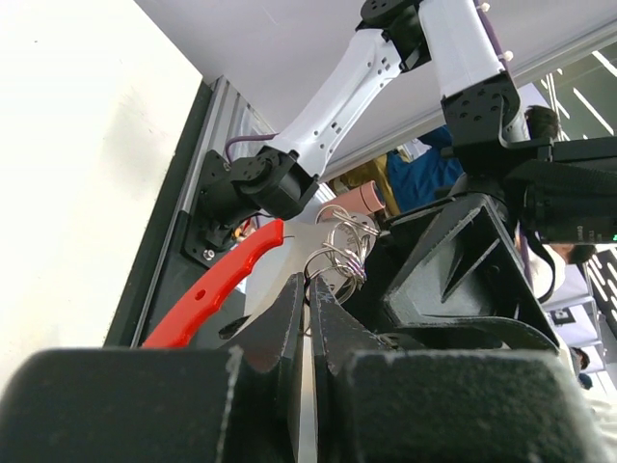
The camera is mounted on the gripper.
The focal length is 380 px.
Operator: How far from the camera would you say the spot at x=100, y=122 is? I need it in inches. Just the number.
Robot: 16.5
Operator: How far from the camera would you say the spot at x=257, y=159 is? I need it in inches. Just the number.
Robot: 18.2
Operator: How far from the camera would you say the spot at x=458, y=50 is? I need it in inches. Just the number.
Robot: 14.4
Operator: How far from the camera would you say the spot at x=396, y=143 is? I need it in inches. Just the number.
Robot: 31.9
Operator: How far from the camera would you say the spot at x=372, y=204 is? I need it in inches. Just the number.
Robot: 31.7
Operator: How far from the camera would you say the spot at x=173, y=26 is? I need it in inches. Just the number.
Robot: 24.2
